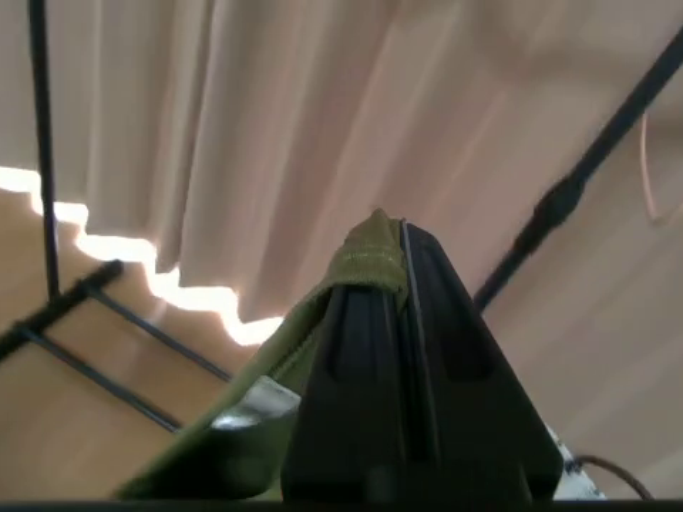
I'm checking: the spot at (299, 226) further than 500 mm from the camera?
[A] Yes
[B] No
A
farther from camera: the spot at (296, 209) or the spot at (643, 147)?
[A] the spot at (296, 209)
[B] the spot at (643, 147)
A
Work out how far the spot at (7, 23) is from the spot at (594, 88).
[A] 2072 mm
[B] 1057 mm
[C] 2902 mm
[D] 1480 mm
B
